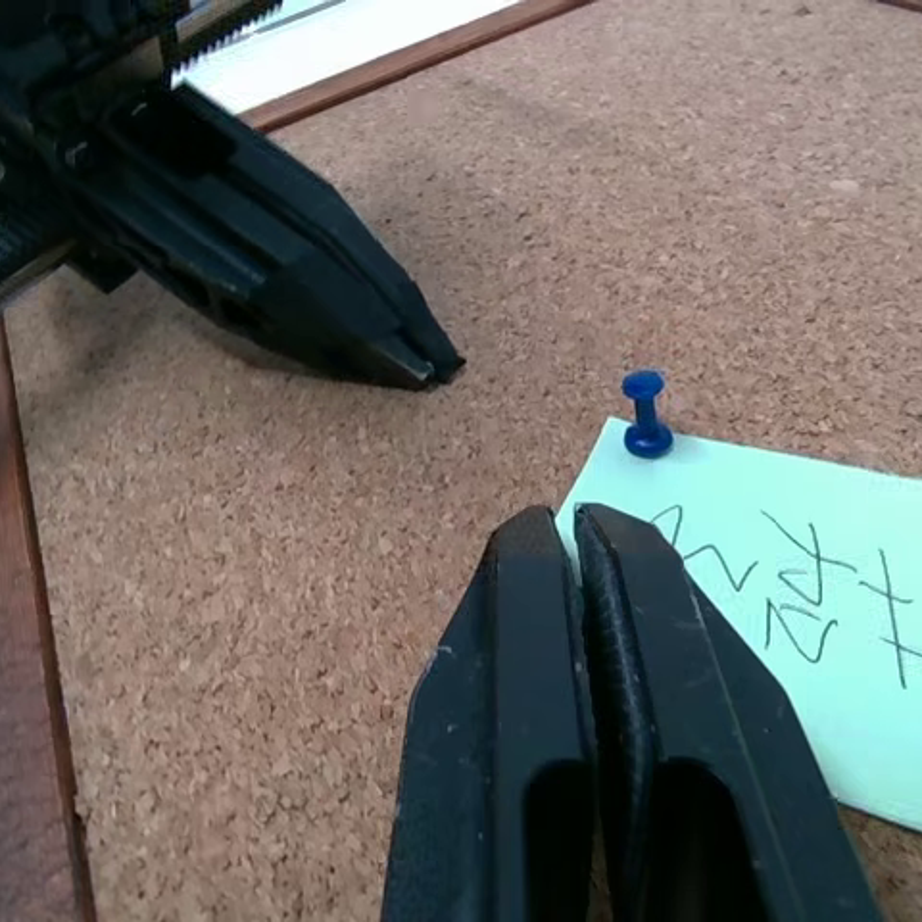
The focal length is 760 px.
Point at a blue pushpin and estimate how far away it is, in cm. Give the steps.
Location: (644, 415)
Opposite edges: (646, 369), (649, 457)
Apparent span = √((649 − 646)² + (457 − 369)²) = 88 px
True span ≈ 1.5 cm
Distance = focal length × true span / apparent span = 760 × 1.5 / 88 = 13.0 cm
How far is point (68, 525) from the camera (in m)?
0.140
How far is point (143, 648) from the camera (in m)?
0.119
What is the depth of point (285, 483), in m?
0.137
